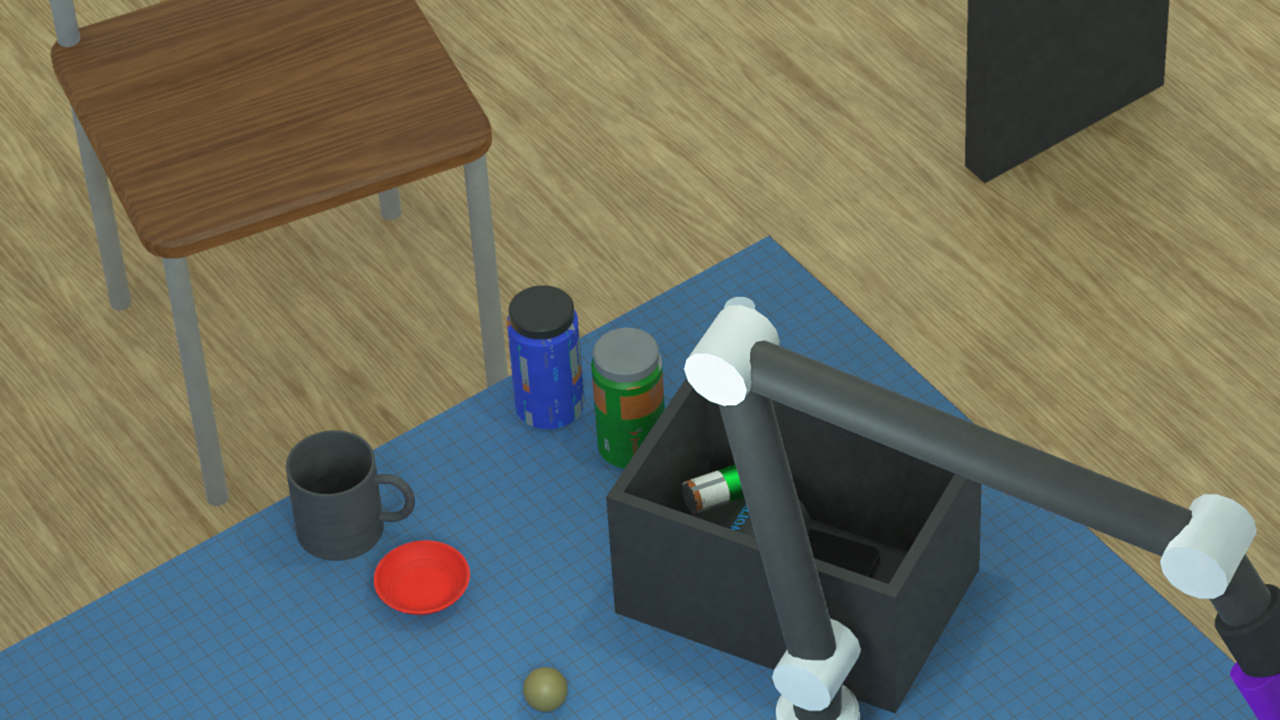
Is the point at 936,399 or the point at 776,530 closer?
the point at 776,530

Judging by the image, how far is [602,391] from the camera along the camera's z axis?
398.5 centimetres

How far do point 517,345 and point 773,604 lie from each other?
0.414 metres

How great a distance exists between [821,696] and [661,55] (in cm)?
197.4

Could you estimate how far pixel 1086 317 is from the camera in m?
5.162

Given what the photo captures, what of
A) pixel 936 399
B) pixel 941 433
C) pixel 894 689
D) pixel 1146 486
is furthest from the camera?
pixel 1146 486

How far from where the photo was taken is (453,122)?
15.725 feet

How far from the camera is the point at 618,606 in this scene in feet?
12.860

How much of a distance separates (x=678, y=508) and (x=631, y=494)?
0.145m

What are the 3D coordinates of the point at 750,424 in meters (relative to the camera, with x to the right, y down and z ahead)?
(0.097, 0.056, 3.519)

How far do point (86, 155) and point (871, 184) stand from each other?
3.434 feet

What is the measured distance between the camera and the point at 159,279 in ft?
17.345

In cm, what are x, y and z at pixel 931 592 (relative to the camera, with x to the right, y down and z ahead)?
(27.6, 22.0, 381.3)

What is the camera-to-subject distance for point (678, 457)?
3.923 meters

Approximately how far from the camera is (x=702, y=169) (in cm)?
538.5

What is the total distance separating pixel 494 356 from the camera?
16.507 ft

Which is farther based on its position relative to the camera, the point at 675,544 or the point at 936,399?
the point at 936,399

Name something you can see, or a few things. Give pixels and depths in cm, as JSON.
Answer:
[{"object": "bowl", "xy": [421, 577], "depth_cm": 396.8}]
